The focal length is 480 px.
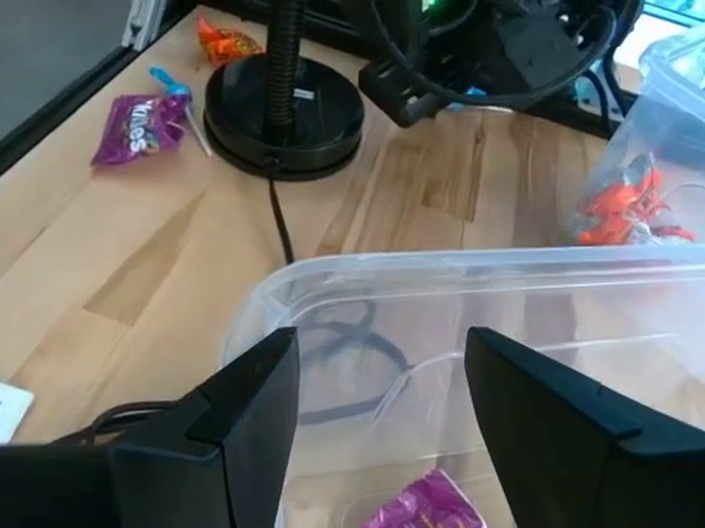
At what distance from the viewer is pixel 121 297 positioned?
271mm

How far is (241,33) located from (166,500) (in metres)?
0.493

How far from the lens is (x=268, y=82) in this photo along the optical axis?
1.076ft

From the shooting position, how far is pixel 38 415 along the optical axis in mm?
225

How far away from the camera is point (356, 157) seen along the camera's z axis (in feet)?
1.265

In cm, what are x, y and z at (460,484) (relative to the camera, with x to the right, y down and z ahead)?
(5.6, 11.5, 24.8)

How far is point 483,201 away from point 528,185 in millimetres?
53

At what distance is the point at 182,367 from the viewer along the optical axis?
25.4 centimetres

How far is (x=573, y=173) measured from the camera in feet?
1.420

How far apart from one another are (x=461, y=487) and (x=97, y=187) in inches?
11.44

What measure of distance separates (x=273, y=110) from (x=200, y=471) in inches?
12.42

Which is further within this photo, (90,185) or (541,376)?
(90,185)

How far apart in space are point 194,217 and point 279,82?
10.9cm

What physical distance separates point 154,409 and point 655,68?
13.63 inches

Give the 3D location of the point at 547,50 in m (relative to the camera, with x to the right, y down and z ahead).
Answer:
(0.128, -0.141, 0.314)

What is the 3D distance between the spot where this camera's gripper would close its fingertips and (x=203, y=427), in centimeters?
5.5

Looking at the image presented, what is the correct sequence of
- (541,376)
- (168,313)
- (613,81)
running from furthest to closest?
(613,81) → (168,313) → (541,376)

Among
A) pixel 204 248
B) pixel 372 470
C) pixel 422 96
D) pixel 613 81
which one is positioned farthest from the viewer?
pixel 613 81

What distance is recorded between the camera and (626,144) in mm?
327

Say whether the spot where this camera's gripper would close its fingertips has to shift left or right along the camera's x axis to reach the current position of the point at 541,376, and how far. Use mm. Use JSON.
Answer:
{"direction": "right", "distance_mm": 22}

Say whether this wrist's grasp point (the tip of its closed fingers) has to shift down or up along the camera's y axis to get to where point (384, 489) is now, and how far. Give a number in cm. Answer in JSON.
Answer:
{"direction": "down", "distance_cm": 9.5}

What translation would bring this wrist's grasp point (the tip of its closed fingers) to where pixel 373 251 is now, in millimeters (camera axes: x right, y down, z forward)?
(6, -27, 221)

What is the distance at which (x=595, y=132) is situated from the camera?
47.5 centimetres

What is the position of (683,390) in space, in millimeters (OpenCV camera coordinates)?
(217, 83, 313)

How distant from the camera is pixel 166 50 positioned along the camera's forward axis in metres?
0.420

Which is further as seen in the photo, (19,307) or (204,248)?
(204,248)
